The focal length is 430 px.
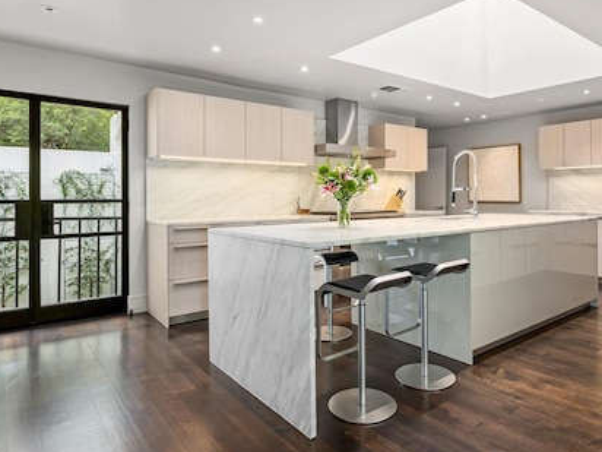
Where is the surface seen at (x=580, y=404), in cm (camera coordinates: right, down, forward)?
(153, 97, 235)

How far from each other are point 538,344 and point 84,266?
4139mm

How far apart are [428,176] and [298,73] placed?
463cm

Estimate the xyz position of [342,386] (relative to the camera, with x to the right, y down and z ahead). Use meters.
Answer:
(0.26, 0.96, 2.67)

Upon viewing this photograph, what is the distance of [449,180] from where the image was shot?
820cm

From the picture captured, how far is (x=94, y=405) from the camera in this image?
98.7 inches

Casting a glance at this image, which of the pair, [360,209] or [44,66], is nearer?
[44,66]

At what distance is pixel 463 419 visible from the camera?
224 centimetres

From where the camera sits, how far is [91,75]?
13.8 ft

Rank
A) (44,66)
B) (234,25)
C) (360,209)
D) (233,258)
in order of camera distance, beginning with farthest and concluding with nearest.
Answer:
(360,209), (44,66), (234,25), (233,258)

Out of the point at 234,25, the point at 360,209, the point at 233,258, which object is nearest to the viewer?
the point at 233,258

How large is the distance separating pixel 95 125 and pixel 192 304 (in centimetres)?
204

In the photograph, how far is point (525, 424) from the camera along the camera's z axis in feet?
7.08

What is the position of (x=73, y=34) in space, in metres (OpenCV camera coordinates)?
(-1.88, -1.59, 3.57)

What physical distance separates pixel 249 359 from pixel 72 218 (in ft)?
8.69

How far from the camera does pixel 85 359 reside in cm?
323

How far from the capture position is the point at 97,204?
4.38 meters

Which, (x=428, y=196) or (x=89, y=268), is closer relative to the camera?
(x=89, y=268)

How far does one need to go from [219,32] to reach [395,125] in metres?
3.62

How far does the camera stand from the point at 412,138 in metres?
6.63

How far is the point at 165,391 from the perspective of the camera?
105 inches

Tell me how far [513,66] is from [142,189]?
4.71 m
